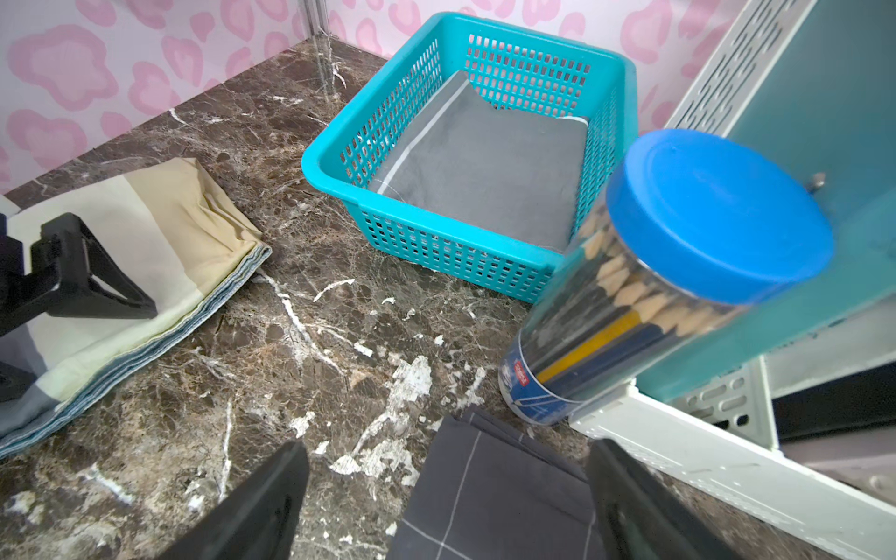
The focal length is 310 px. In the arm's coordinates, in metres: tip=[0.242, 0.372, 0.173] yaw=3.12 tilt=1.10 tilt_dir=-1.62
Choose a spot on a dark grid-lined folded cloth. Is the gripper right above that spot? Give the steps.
Dark grid-lined folded cloth: at (485, 499)
Where the gripper would land: (431, 498)
Gap right in the picture ≈ 0.038 m
Gap up in the picture ≈ 0.000 m
Picture right, in the arm's axes = (cos(yaw), sin(yaw)) = (cos(3.12), sin(3.12)) = (-1.000, 0.022)
Picture up, in the arm's axes = (-sin(yaw), cos(yaw)) = (-0.022, -1.000)
Move = gap right × picture right + gap up × picture up = 0.038 × (-1.000, 0.022) + 0.000 × (-0.022, -1.000) = (-0.038, 0.001) m
Target = tip + move = (0.242, 0.372) + (-0.038, 0.001) = (0.204, 0.373) m
Distance to move = √((-0.038)² + 0.001²) = 0.038 m
Lined up (within 0.02 m)? 0.038 ≥ 0.02, so no
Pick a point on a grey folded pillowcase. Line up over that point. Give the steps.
Grey folded pillowcase: at (489, 170)
Where the gripper would land: (431, 498)
Gap right in the picture ≈ 0.057 m
Gap up in the picture ≈ 0.303 m
Picture right, in the arm's axes = (cos(yaw), sin(yaw)) = (cos(3.12), sin(3.12)) = (-1.000, 0.022)
Picture up, in the arm's axes = (-sin(yaw), cos(yaw)) = (-0.022, -1.000)
Move = gap right × picture right + gap up × picture up = 0.057 × (-1.000, 0.022) + 0.303 × (-0.022, -1.000) = (-0.064, -0.302) m
Target = tip + move = (0.242, 0.372) + (-0.064, -0.302) = (0.178, 0.070) m
Distance to move = √((-0.064)² + (-0.302)²) = 0.309 m
Already lined up (within 0.02 m)? 0.309 ≥ 0.02, so no
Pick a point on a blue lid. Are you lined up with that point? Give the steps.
Blue lid: at (717, 213)
Where the gripper would land: (431, 498)
Gap right in the picture ≈ 0.085 m
Gap up in the picture ≈ 0.062 m
Picture right, in the arm's axes = (cos(yaw), sin(yaw)) = (cos(3.12), sin(3.12)) = (-1.000, 0.022)
Picture up, in the arm's axes = (-sin(yaw), cos(yaw)) = (-0.022, -1.000)
Move = gap right × picture right + gap up × picture up = 0.085 × (-1.000, 0.022) + 0.062 × (-0.022, -1.000) = (-0.086, -0.060) m
Target = tip + move = (0.242, 0.372) + (-0.086, -0.060) = (0.156, 0.312) m
Distance to move = √((-0.086)² + (-0.060)²) = 0.105 m
Lined up (within 0.02 m)? 0.105 ≥ 0.02, so no
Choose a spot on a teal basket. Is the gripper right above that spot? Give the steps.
Teal basket: at (436, 247)
Where the gripper would land: (431, 498)
Gap right in the picture ≈ -0.003 m
Gap up in the picture ≈ 0.168 m
Picture right, in the arm's axes = (cos(yaw), sin(yaw)) = (cos(3.12), sin(3.12)) = (-1.000, 0.022)
Picture up, in the arm's axes = (-sin(yaw), cos(yaw)) = (-0.022, -1.000)
Move = gap right × picture right + gap up × picture up = -0.003 × (-1.000, 0.022) + 0.168 × (-0.022, -1.000) = (-0.001, -0.168) m
Target = tip + move = (0.242, 0.372) + (-0.001, -0.168) = (0.241, 0.204) m
Distance to move = √((-0.001)² + (-0.168)²) = 0.168 m
Lined up (within 0.02 m)? 0.168 ≥ 0.02, so no
